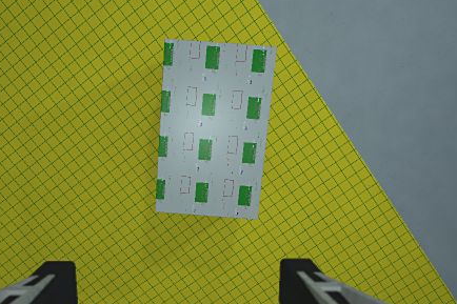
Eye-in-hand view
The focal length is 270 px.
Is it a move to the right to line the TCP up with the box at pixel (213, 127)?
[a] Yes [b] No
Answer: a
Say whether the spot at pixel (290, 162) is left of the gripper.
[a] No [b] Yes
Answer: a
Should the end effector go left or right so it's aligned with the spot at pixel (104, 208)?
[a] right [b] left
Answer: b
How much reach is still needed along the approach axis to get level with the box?
[a] 22 centimeters [b] 33 centimeters [c] 49 centimeters [d] 72 centimeters
Answer: a
How much more forward travel do the fingers need to be level with the spot at pixel (290, 162)?
[a] 17 centimeters [b] 31 centimeters [c] 9 centimeters [d] 5 centimeters
Answer: b
